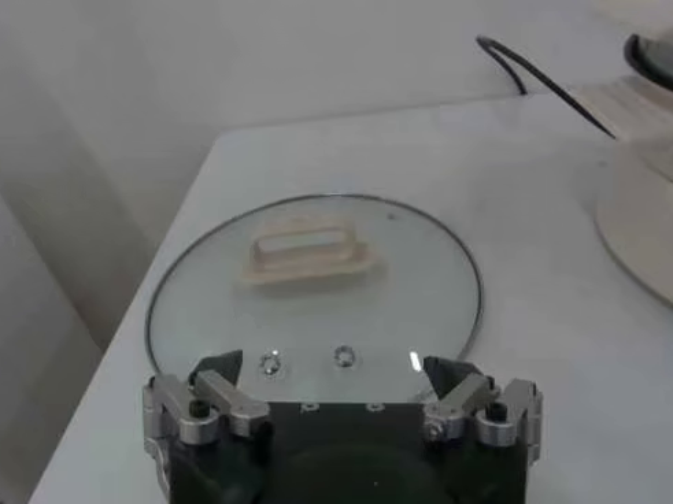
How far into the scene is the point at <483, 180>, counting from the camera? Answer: Approx. 0.503 m
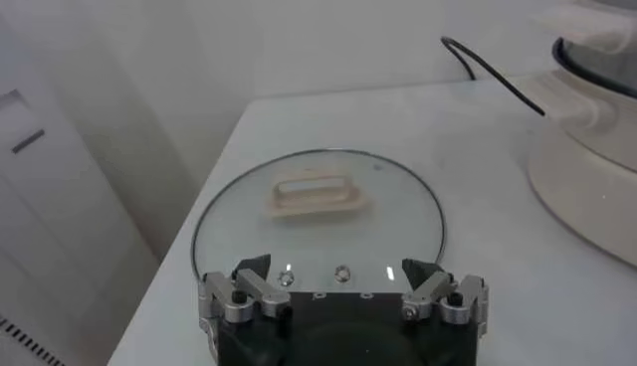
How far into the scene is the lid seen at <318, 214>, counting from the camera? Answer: Approx. 0.382 m
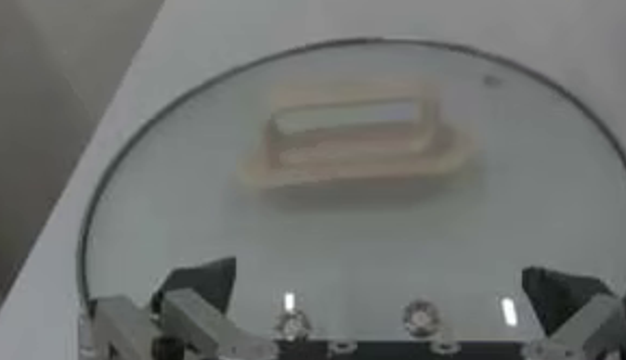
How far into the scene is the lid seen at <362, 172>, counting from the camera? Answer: Approx. 0.339 m
